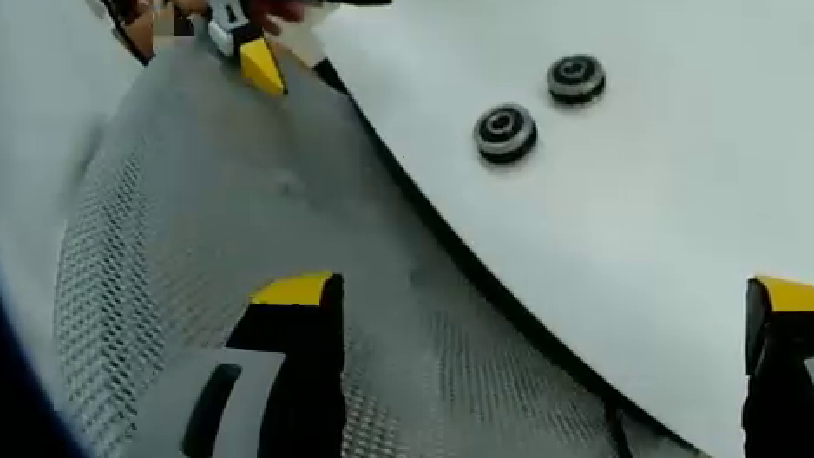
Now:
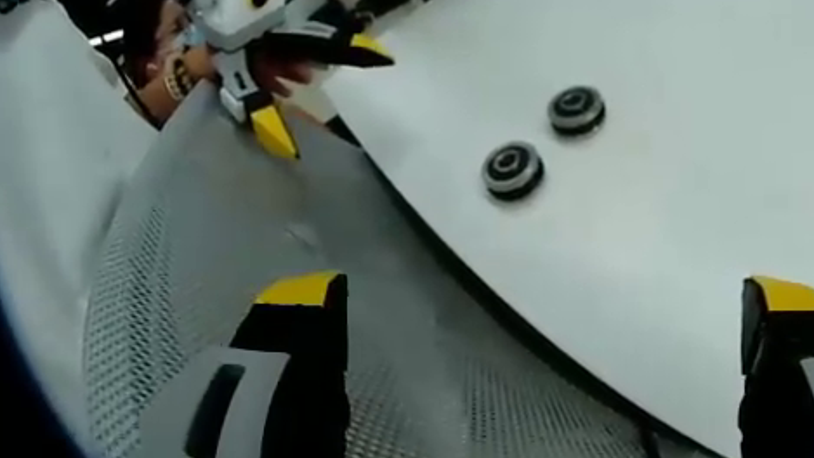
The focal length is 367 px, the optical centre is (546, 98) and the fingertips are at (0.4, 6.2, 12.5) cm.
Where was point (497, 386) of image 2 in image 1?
[467, 346]
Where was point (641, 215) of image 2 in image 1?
[635, 194]
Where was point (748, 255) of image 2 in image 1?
[747, 251]
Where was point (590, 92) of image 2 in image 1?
[592, 62]
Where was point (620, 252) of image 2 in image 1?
[611, 229]
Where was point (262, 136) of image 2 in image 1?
[250, 71]
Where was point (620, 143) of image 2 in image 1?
[618, 118]
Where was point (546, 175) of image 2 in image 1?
[540, 141]
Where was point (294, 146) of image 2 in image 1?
[282, 82]
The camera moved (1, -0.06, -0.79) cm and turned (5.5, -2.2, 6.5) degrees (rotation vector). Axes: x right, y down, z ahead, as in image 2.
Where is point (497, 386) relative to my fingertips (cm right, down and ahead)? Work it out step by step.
Same point in image 1: (467, 346)
Lens distortion: too large to triangulate
Depth ≈ 14.5 cm
Right of the camera ≈ -2.5 cm
Down from the camera ≈ 14.7 cm
Offset = (right, down, depth) − fingertips = (-2.5, 14.7, 14.5) − (0.4, 6.2, 12.5) = (-2.9, 8.5, 2.0) cm
Would the fingertips close on that exact spot? no
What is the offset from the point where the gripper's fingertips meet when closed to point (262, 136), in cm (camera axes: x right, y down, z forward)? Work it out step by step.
Same point in image 1: (250, 71)
Lens distortion: too large to triangulate
Depth ≈ 20.1 cm
Right of the camera ≈ -19.9 cm
Down from the camera ≈ 2.6 cm
Offset = (right, down, depth) − fingertips = (-19.9, 2.6, 20.1) − (0.4, 6.2, 12.5) = (-20.3, -3.6, 7.6) cm
Would the fingertips close on that exact spot? no
